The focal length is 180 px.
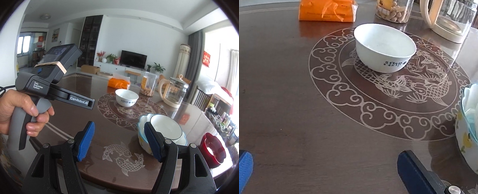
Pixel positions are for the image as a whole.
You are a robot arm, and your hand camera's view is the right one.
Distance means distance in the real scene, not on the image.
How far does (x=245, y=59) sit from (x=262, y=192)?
0.25m

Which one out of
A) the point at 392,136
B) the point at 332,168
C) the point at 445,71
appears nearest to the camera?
the point at 332,168

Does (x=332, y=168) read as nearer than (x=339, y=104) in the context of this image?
Yes

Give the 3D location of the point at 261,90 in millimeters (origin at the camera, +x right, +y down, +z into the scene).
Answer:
(-146, -11, 248)

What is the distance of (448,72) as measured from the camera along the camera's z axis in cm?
37.5

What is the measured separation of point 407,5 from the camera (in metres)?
0.47

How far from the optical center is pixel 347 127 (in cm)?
23.4

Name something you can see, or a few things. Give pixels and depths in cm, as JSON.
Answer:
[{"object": "white bowl", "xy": [385, 47], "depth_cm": 34.2}]

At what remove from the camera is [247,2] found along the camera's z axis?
177.2 cm

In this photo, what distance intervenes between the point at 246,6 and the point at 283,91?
1.473 feet

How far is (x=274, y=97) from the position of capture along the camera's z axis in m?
0.24

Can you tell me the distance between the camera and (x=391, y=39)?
33.9 centimetres

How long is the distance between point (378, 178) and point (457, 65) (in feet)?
1.17

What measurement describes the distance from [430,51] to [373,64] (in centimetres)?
21.6

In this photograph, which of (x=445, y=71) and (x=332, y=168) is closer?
(x=332, y=168)

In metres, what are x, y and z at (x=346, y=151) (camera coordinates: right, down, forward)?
(-0.013, 0.065, 0.210)

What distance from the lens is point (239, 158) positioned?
8.5cm

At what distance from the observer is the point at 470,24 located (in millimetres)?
477
